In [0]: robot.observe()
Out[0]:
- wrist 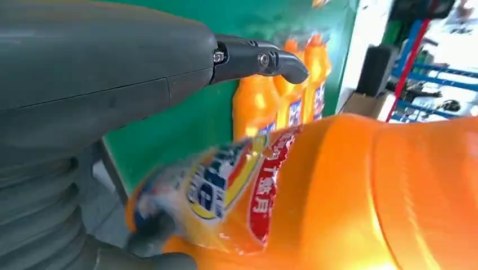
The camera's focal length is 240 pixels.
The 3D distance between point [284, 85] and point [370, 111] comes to 59.4cm.
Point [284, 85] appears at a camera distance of 38.6cm.
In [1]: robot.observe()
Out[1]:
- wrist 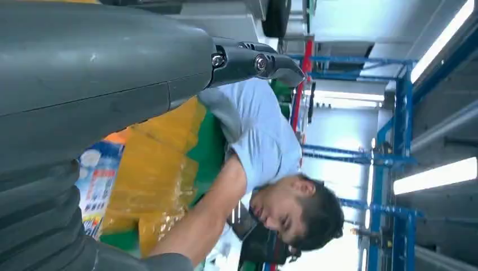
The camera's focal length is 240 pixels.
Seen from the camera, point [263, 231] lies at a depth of 160.9cm.
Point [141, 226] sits 45.0cm from the camera.
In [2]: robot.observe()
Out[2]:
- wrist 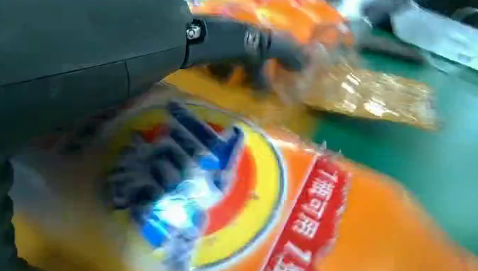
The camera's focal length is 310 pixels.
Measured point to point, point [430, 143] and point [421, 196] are 5.5cm apart.
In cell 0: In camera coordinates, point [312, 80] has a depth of 46.5cm.
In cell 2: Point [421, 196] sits 18.2cm from the camera.
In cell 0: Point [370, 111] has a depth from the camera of 84.1cm.
